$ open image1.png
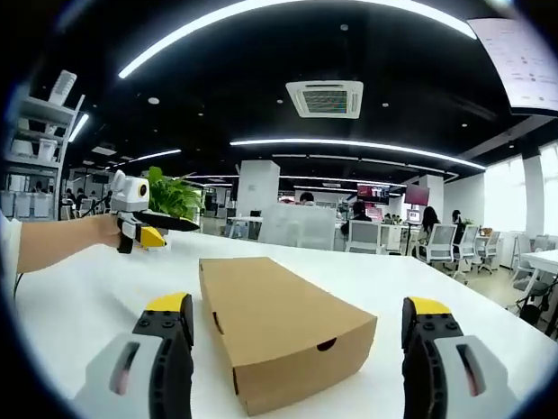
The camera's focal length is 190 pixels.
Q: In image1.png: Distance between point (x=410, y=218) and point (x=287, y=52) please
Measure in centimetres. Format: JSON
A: {"result_cm": 328}
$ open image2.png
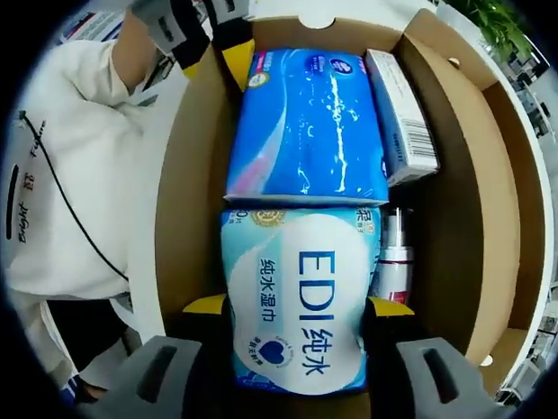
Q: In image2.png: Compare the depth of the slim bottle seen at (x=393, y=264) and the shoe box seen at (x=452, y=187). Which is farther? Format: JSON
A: {"result": "slim bottle"}
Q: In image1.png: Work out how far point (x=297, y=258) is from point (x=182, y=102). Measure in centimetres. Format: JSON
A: {"result_cm": 324}
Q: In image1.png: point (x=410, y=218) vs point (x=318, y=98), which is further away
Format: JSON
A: {"result": "point (x=410, y=218)"}
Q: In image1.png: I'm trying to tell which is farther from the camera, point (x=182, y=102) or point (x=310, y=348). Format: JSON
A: {"result": "point (x=182, y=102)"}
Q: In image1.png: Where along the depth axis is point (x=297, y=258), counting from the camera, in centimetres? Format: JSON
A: {"result_cm": 79}
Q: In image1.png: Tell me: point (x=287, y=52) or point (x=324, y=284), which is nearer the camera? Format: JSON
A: {"result": "point (x=324, y=284)"}
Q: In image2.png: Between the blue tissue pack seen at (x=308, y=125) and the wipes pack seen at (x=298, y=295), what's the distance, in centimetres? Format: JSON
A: {"result_cm": 9}
